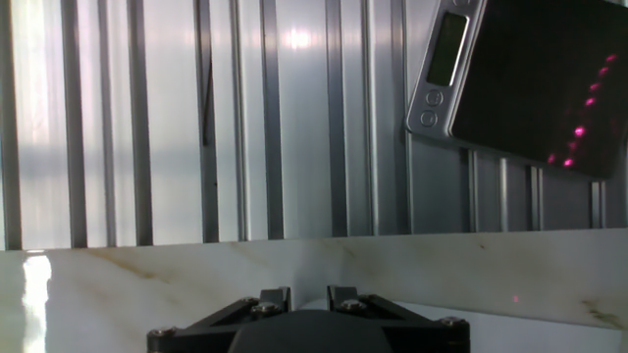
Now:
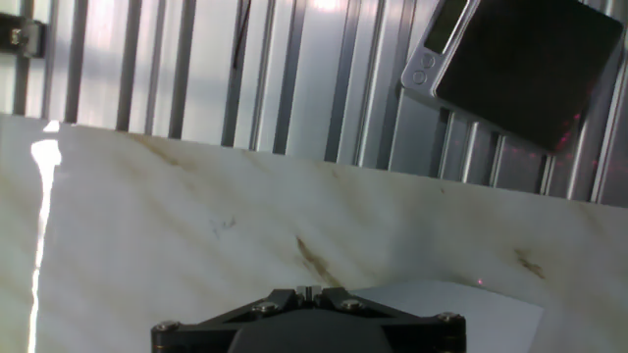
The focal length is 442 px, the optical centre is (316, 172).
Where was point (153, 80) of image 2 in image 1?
[108, 177]
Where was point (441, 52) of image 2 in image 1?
[448, 84]
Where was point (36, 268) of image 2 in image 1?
out of view
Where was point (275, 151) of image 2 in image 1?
[271, 237]
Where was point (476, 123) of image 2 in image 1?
[504, 158]
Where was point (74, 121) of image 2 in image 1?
[18, 247]
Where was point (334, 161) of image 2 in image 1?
[344, 235]
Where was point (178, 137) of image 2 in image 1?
[149, 244]
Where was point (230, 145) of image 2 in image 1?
[214, 241]
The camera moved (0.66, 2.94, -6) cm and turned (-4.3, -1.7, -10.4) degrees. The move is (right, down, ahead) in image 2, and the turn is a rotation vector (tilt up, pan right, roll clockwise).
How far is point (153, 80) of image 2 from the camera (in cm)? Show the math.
Match in image 1: (108, 177)
Lens distortion: small
Without the rotation = (108, 177) rotated by (4.3, 1.7, 10.4) degrees = (128, 108)
Parallax in y = 108 - 80 = 28 px
Pixels from centre = 108 - 172 = -64 px
Depth = (focal length * move down - pixels from centre * move ahead) / parallax = (442 * 2.94 - (-64) * (-6)) / 28 = (1299.48 - 384) / 28 = 915.48 / 28 = 32.7 cm
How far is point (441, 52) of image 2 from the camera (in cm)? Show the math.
Match in image 1: (448, 84)
Lens distortion: small
Without the rotation = (448, 84) rotated by (4.3, 1.7, 10.4) degrees = (482, 75)
Parallax in x = 482 - 441 = 41 px
Pixels from centre = 482 - 316 = 166 px
Depth = (focal length * move right - pixels from centre * move ahead) / parallax = (442 * 0.66 - 166 * (-6)) / 41 = (291.72 - (-996)) / 41 = 1287.72 / 41 = 31.4 cm
